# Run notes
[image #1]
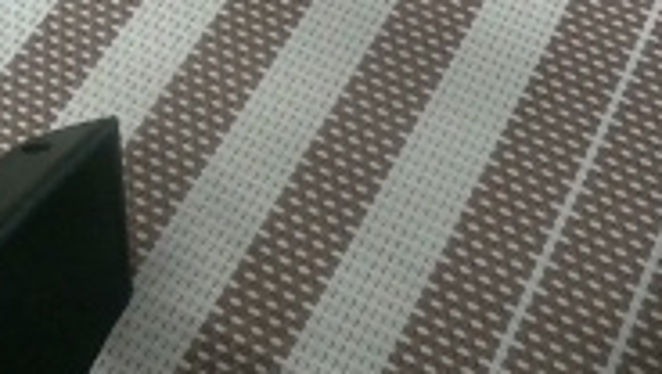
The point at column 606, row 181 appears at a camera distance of ten centimetres.
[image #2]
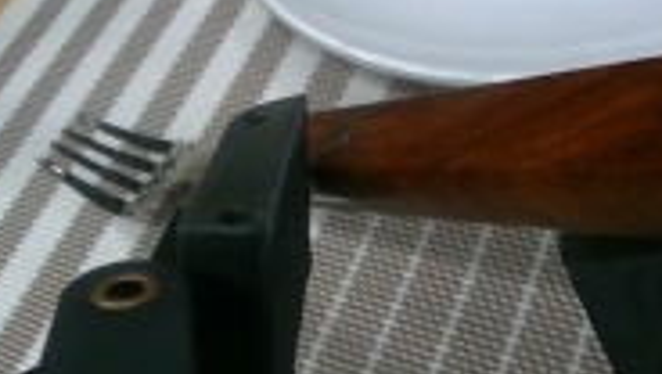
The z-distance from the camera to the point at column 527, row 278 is sixteen centimetres.
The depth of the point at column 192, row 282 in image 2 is eight centimetres.
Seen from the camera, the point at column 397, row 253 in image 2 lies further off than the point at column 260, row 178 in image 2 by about nine centimetres.
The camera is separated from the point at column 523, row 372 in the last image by fifteen centimetres.
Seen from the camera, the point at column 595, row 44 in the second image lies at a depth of seventeen centimetres.
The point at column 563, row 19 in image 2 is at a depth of eighteen centimetres.
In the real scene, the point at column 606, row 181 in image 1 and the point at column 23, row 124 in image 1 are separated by eight centimetres, point to point.
